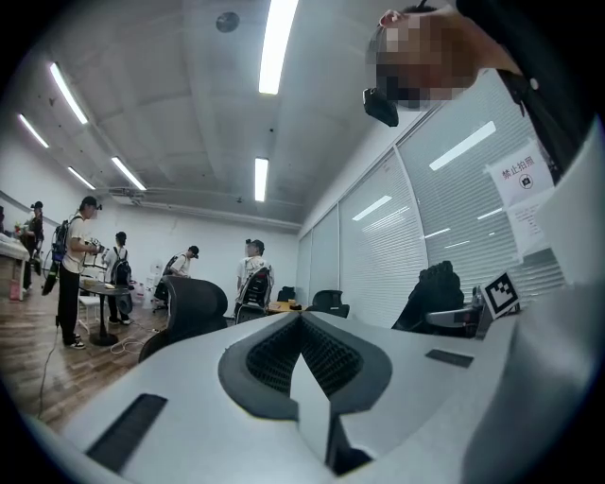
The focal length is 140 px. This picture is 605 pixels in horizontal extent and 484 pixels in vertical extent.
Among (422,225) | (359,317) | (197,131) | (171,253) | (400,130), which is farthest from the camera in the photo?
(171,253)

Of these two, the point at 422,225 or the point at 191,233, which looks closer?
the point at 422,225

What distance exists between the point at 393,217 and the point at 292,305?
7.368 feet

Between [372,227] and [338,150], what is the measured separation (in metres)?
1.616

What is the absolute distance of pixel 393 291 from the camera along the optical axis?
95.4cm

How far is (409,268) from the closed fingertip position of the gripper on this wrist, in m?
1.043

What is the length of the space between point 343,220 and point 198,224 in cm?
374.9

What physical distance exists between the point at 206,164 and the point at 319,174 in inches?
105.26

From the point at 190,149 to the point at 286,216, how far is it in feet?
9.741

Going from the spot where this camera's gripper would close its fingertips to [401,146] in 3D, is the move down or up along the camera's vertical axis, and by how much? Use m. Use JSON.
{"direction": "up", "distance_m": 0.867}

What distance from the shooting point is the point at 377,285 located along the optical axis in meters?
1.133

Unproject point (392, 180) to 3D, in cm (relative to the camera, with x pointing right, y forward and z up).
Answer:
(77.6, 106.6, 54.0)

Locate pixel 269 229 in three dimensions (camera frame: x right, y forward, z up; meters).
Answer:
(-0.961, 4.016, 0.367)

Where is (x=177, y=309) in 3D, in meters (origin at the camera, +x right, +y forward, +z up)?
(-0.278, 0.236, -0.149)

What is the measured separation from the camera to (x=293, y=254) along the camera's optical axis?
411.8cm

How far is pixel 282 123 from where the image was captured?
192.5cm

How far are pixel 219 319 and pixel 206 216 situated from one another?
3.850 m

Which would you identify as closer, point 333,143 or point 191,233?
point 333,143

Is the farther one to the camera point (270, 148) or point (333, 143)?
point (270, 148)

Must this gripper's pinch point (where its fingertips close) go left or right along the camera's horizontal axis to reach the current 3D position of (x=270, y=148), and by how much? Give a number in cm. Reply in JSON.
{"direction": "left", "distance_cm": 63.9}

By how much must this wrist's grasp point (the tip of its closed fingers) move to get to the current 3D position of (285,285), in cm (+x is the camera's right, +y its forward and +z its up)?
(-52.9, 381.0, -119.3)

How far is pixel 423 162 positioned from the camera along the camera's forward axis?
0.762 metres

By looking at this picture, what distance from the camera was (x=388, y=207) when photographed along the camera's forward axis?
1113 mm

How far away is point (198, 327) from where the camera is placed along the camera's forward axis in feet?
1.090

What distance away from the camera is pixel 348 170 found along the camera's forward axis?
5.806ft

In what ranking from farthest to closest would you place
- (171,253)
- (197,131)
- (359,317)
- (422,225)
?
(171,253)
(197,131)
(359,317)
(422,225)

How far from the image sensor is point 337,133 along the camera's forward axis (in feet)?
6.562
